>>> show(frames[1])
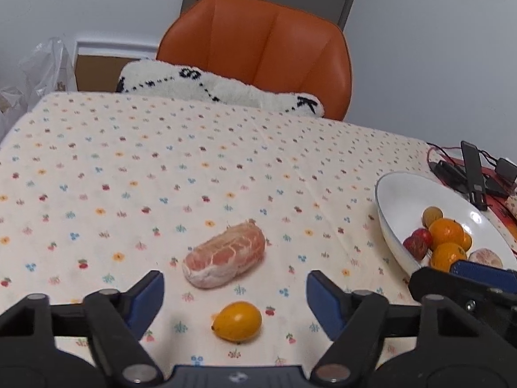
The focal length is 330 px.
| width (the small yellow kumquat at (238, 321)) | 28 millimeters |
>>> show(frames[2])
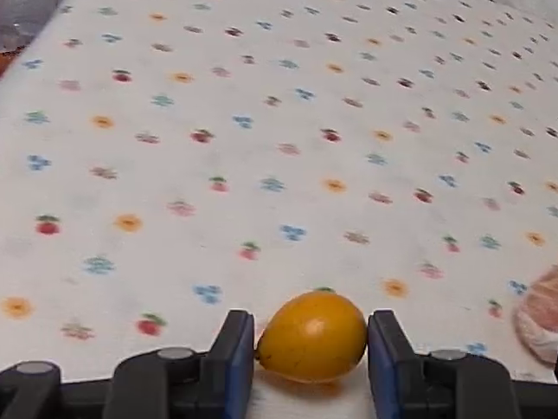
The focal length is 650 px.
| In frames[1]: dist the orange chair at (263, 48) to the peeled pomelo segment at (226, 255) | 713 millimeters |
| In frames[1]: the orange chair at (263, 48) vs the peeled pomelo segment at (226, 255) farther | The orange chair |
